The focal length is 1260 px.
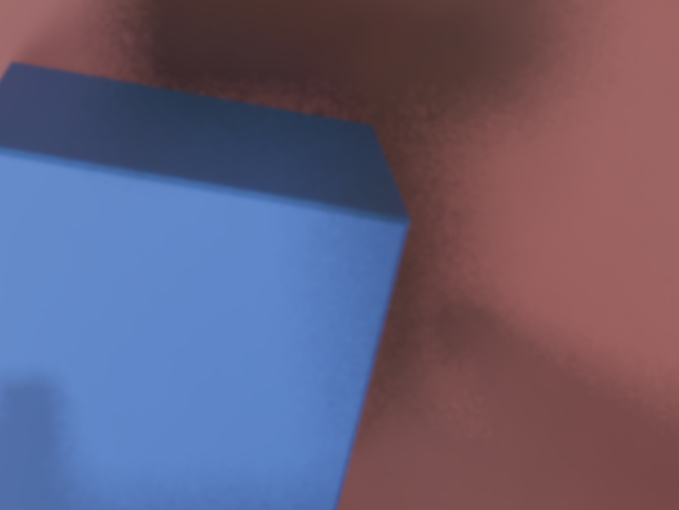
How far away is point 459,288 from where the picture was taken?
0.752 feet

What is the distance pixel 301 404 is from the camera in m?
0.182

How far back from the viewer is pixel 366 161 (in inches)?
7.65

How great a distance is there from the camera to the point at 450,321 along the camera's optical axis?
23.1cm

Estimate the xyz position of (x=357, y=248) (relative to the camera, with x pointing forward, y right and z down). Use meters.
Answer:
(0.173, 0.002, -0.001)

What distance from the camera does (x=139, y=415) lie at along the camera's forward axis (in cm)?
18.0

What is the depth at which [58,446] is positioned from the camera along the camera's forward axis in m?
0.181

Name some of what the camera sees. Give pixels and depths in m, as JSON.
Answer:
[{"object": "box", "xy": [150, 344], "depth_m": 0.176}]

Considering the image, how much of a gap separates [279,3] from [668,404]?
105mm

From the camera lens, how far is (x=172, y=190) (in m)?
0.168

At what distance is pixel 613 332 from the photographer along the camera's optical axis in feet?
0.771

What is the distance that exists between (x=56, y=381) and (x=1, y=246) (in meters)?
0.022

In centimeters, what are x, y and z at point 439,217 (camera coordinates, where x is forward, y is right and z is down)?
(22.4, 1.7, -0.7)
